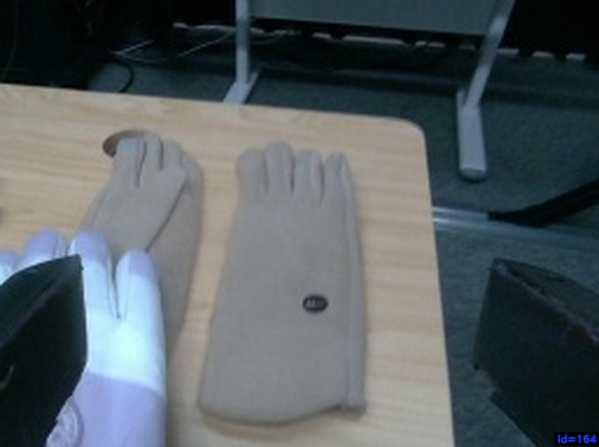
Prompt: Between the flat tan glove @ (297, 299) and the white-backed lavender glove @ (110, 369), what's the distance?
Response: 11.9 cm

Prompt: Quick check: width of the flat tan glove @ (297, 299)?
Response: 8.5 cm

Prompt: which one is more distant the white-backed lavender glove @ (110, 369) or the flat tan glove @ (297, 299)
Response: the flat tan glove

